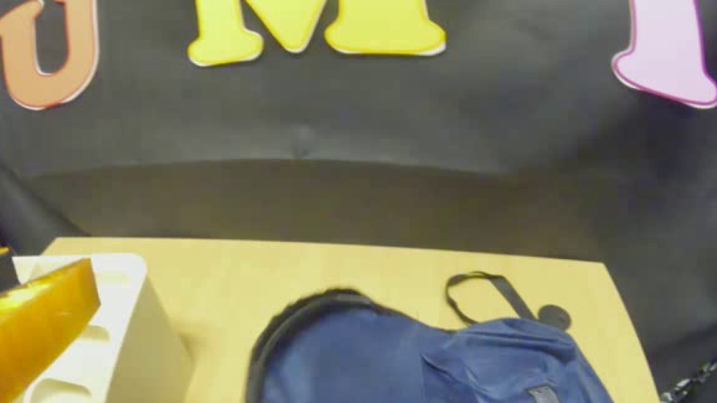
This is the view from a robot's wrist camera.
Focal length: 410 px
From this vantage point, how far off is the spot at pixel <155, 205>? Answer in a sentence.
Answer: The camera depth at the spot at pixel <155, 205> is 763 mm.
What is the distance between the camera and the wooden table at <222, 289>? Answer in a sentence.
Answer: In camera coordinates, the wooden table at <222, 289> has a depth of 630 mm.
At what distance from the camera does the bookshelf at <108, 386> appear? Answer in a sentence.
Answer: The camera depth at the bookshelf at <108, 386> is 267 mm.
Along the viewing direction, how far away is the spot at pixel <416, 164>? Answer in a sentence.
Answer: The depth of the spot at pixel <416, 164> is 628 mm.
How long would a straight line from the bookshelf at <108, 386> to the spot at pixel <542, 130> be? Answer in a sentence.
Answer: The bookshelf at <108, 386> and the spot at pixel <542, 130> sit about 642 mm from each other.
